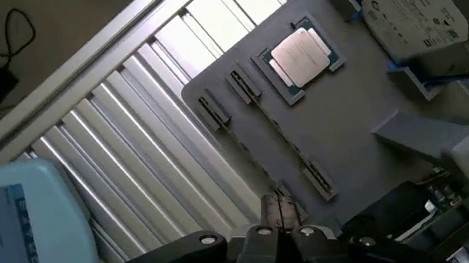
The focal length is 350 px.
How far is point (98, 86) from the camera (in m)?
0.333
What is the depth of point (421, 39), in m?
0.247
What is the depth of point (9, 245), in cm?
30.3
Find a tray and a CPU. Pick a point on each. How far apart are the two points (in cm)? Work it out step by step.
Tray: pixel (355, 121), depth ~ 31.9 cm
CPU: pixel (302, 58), depth ~ 30.3 cm
Gap in the image plane ~ 7.6 cm
Depth gap = 31.9 - 30.3 = 1.6 cm
Distance = sqrt(gap in the image plane**2 + depth gap**2) = sqrt(7.6**2 + 1.6**2) = 7.8 cm
